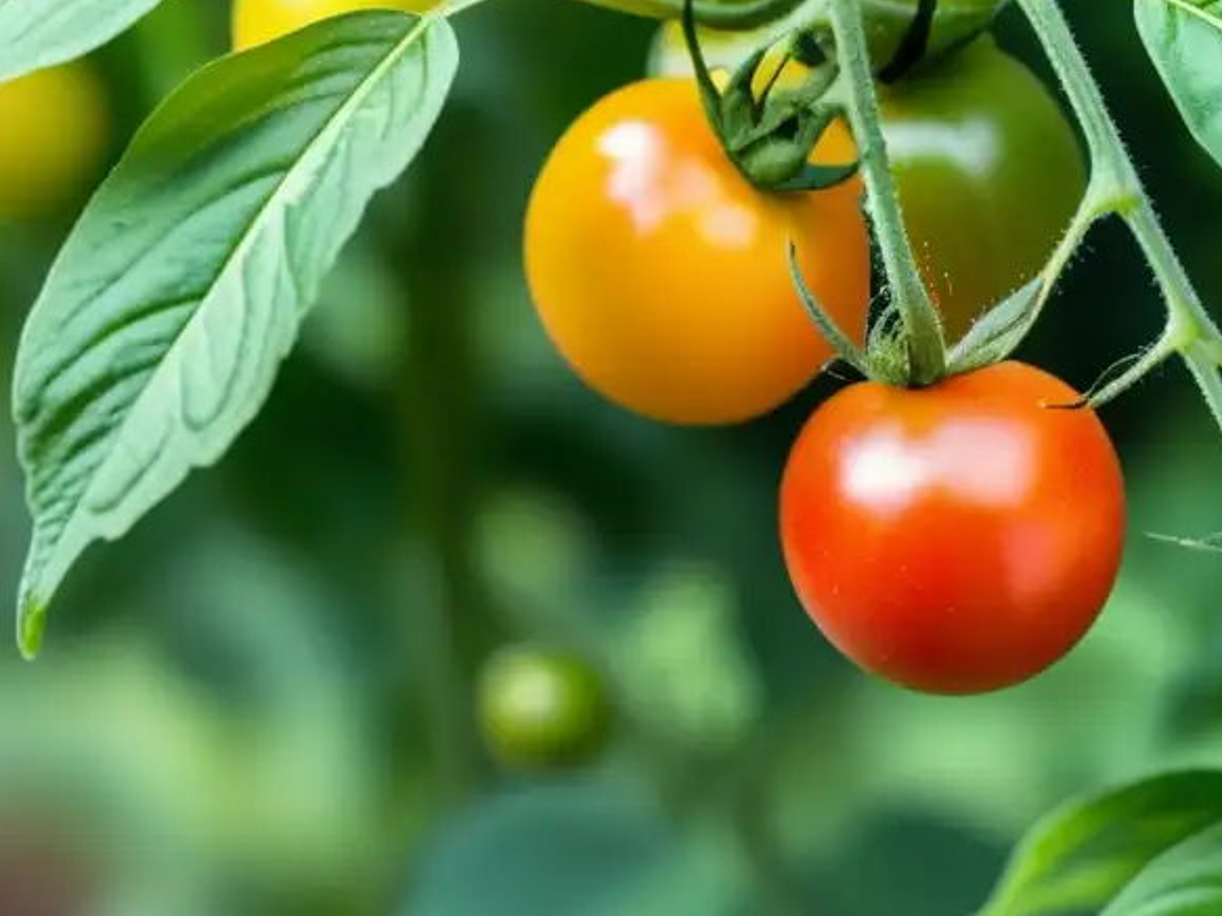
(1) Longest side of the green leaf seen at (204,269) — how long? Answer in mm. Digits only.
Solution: 57
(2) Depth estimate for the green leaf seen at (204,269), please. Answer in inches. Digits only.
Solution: 10.6
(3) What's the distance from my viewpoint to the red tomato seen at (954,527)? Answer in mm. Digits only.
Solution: 277
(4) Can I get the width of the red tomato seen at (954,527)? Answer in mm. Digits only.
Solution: 28
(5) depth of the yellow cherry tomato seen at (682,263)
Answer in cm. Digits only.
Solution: 28.6
